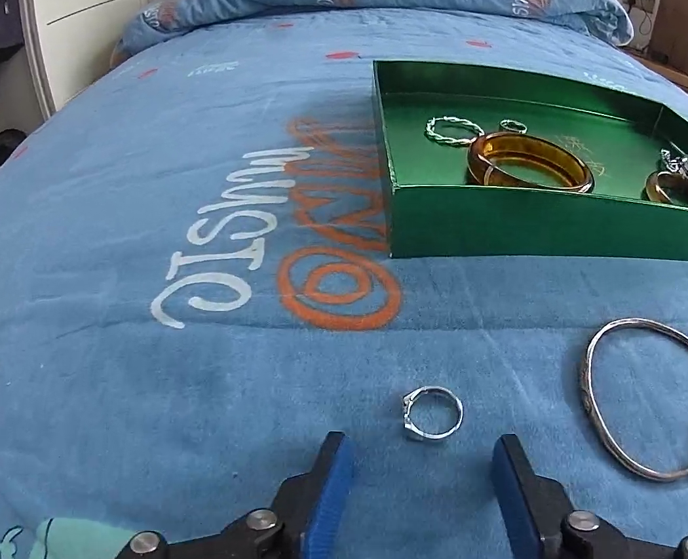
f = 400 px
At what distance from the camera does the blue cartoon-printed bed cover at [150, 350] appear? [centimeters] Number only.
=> 15.3
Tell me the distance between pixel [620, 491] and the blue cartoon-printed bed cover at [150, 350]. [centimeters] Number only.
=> 18.3
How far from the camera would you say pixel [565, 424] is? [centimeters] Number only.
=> 11.3
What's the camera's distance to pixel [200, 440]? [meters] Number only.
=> 0.125
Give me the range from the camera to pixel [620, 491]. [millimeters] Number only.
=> 93
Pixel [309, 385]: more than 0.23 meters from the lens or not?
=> No.
